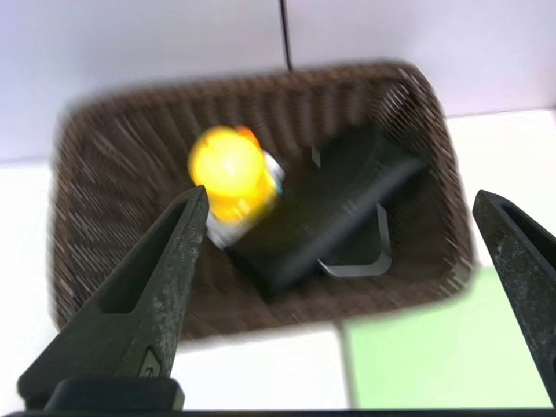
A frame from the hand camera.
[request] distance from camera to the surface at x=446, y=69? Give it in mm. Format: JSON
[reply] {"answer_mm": 320}
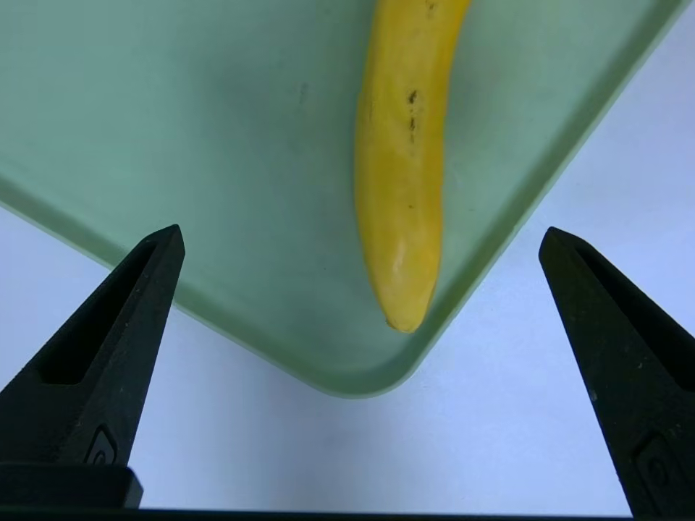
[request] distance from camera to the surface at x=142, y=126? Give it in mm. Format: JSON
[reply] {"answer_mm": 207}
